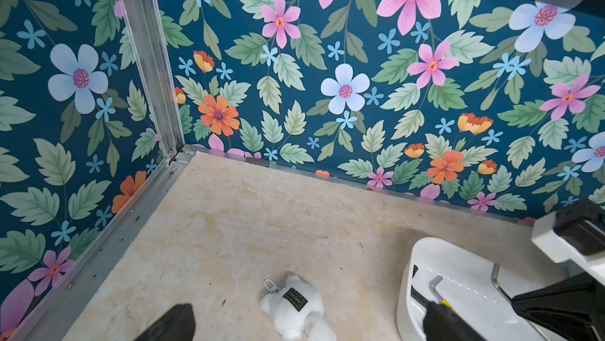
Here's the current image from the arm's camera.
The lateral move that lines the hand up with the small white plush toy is 2.9 centimetres left.
